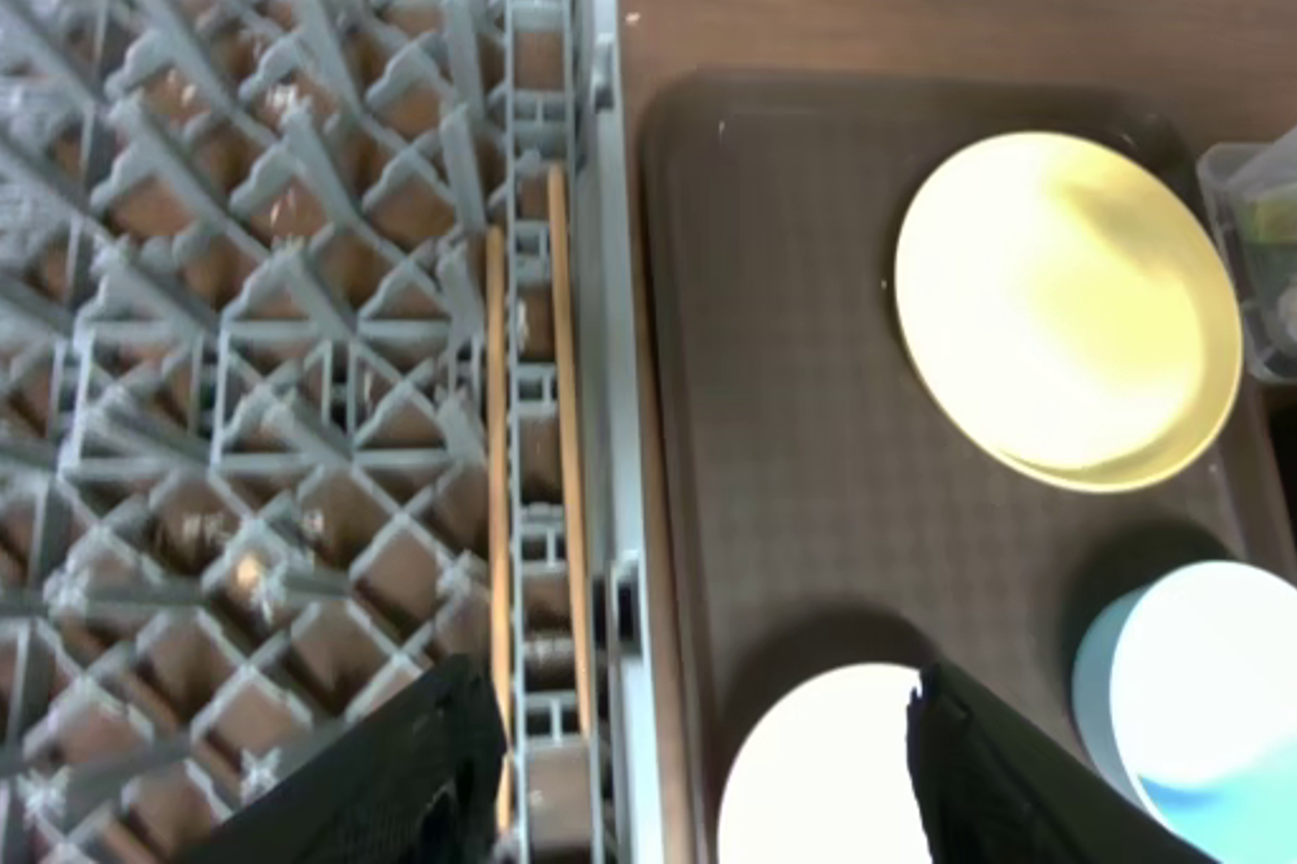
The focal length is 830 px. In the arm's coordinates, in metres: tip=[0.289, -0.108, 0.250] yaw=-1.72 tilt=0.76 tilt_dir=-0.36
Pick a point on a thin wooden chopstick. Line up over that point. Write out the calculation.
Thin wooden chopstick: pixel (558, 183)
Spot straight below the gripper: (578, 661)
Error right in the picture ≈ -0.020 m
Error up in the picture ≈ 0.207 m
Picture right, in the arm's axes = (cos(yaw), sin(yaw)) = (cos(-1.72), sin(-1.72)) = (-0.149, -0.989)
Picture up, in the arm's axes = (-sin(yaw), cos(yaw)) = (0.989, -0.149)
Move = error right * picture right + error up * picture up = -0.020 * (-0.149, -0.989) + 0.207 * (0.989, -0.149) = (0.208, -0.011) m
Target = tip + move = (0.289, -0.108) + (0.208, -0.011) = (0.497, -0.119) m
Distance to move = sqrt(0.208^2 + (-0.011)^2) = 0.208 m
Already lined up (within 0.02 m)? 0.208 >= 0.02, so no
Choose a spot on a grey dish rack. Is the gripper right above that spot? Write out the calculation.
Grey dish rack: pixel (221, 140)
Spot straight below the gripper: (578, 661)
Error right in the picture ≈ -0.166 m
Error up in the picture ≈ 0.216 m
Picture right, in the arm's axes = (cos(yaw), sin(yaw)) = (cos(-1.72), sin(-1.72)) = (-0.149, -0.989)
Picture up, in the arm's axes = (-sin(yaw), cos(yaw)) = (0.989, -0.149)
Move = error right * picture right + error up * picture up = -0.166 * (-0.149, -0.989) + 0.216 * (0.989, -0.149) = (0.238, 0.132) m
Target = tip + move = (0.289, -0.108) + (0.238, 0.132) = (0.527, 0.024) m
Distance to move = sqrt(0.238^2 + 0.132^2) = 0.272 m
Lined up (within 0.02 m)? 0.272 >= 0.02, so no
